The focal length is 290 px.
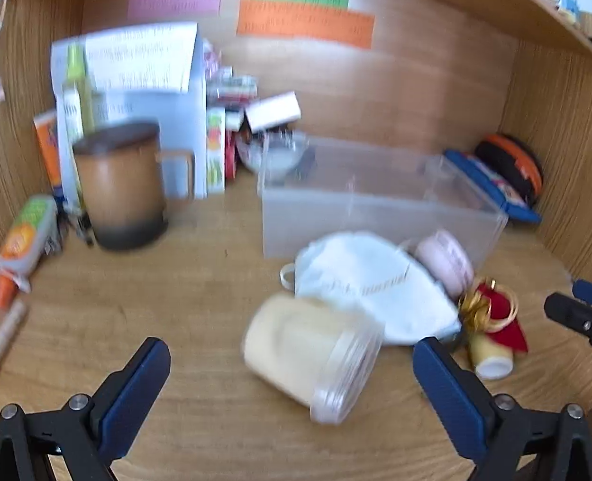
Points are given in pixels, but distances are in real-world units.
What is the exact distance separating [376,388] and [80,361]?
0.217m

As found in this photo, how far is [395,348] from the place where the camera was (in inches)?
8.10

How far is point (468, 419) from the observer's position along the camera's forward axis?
5.9 cm

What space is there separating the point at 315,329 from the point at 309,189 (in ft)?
0.952

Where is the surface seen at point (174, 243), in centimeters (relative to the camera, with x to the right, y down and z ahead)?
(-12.5, 0.2, 28.2)

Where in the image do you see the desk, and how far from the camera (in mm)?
(197,292), 232 mm

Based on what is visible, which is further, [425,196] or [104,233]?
[425,196]

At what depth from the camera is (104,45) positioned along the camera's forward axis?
8.41 inches

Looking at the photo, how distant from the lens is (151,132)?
22.1 cm

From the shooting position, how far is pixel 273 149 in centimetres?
36.7

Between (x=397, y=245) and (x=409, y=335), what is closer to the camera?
(x=409, y=335)

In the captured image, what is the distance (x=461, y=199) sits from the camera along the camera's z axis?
0.336 m

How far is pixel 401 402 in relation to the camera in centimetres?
16.8

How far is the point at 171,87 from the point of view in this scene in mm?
243

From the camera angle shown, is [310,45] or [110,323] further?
[310,45]

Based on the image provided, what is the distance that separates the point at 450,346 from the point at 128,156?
0.955 feet

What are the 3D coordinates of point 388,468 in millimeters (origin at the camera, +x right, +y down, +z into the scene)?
(57, 135, 128)

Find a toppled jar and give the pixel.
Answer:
[311, 358]

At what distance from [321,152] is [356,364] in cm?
29.9
